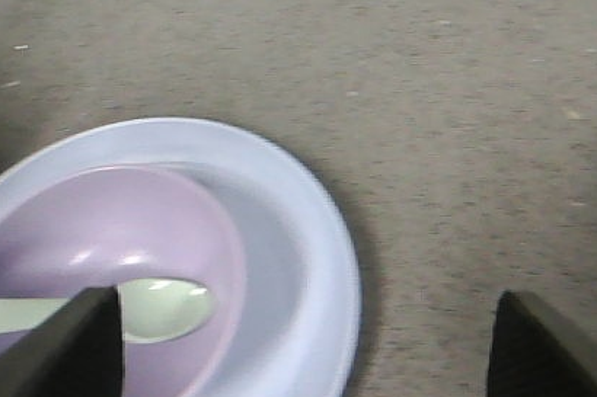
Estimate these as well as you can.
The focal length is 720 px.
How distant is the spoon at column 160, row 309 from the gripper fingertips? about 253 mm
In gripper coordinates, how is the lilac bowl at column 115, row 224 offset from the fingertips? 100 mm left, 96 mm down, 238 mm forward
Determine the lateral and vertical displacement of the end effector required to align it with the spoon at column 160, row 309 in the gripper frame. 73 mm left, 127 mm down
